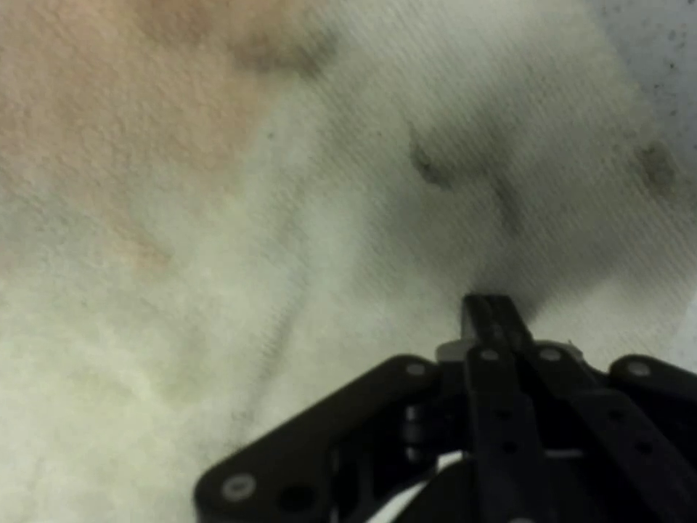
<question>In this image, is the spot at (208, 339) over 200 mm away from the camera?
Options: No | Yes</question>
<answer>No</answer>
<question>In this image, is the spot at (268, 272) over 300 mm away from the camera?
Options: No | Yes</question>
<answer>No</answer>
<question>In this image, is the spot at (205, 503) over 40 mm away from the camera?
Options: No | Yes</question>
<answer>Yes</answer>
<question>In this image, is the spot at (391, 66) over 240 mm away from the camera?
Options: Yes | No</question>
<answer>No</answer>
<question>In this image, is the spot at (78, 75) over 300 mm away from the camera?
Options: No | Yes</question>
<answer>No</answer>
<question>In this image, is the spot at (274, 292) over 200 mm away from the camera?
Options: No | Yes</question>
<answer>No</answer>
